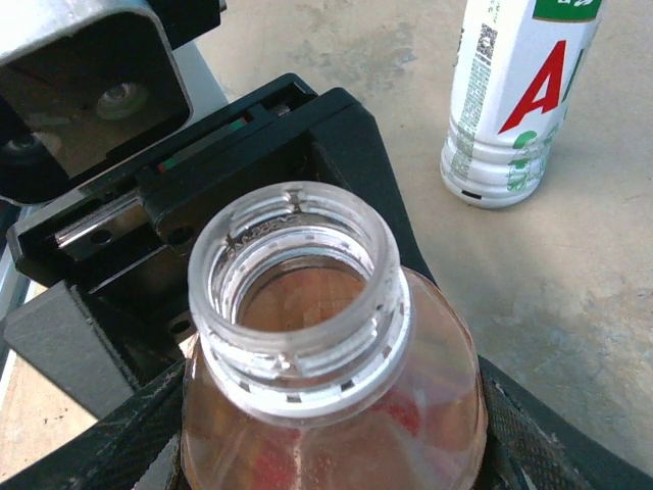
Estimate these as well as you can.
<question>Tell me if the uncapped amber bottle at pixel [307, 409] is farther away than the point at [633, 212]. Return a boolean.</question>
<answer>False</answer>
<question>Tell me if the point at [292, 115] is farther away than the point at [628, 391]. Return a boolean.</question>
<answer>False</answer>
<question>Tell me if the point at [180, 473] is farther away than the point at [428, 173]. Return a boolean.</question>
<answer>False</answer>
